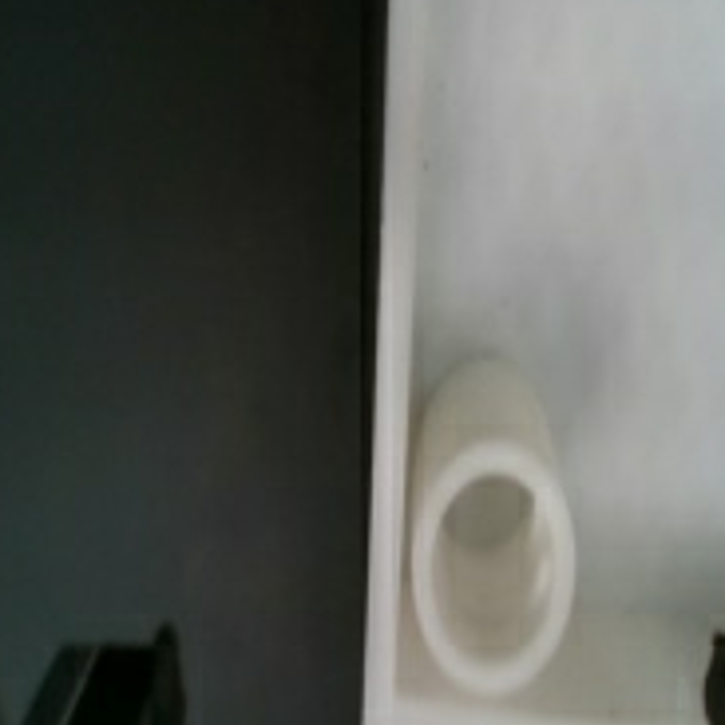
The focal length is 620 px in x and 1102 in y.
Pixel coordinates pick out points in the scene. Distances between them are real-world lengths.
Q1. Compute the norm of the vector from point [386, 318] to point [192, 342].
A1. approx. 5.8cm

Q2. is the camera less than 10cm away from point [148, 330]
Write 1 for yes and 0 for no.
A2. 0

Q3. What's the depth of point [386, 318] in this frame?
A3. approx. 11.7cm

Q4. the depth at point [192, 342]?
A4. approx. 15.4cm

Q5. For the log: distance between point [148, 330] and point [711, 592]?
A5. approx. 14.2cm

